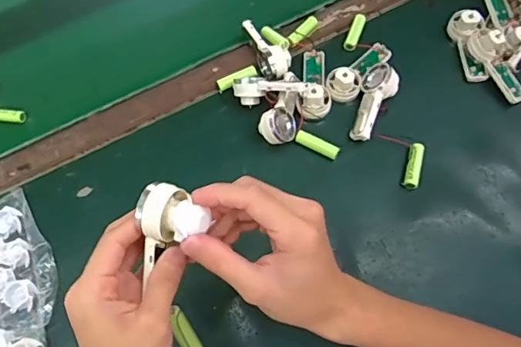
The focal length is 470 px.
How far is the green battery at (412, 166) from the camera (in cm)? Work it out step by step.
Opposite edges: (419, 142), (409, 189)
True size ≈ 5.1 cm
Size in pixels = √((419 − 409)² + (189 − 142)²) = 48 px
Depth = focal length × true size / size in pixels = 470 × 5.1 / 48 = 49.9 cm
